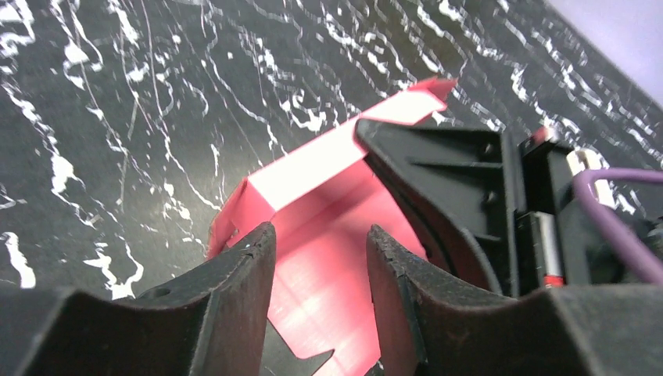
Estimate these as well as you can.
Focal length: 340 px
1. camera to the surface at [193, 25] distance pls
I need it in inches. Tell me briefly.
The range from the camera to the surface at [193, 25] is 12.5 in.
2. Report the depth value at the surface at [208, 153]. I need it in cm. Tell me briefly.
The estimated depth of the surface at [208, 153] from the camera is 26.0 cm.
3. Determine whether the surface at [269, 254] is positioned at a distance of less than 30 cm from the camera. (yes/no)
yes
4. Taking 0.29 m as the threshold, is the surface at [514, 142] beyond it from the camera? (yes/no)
no
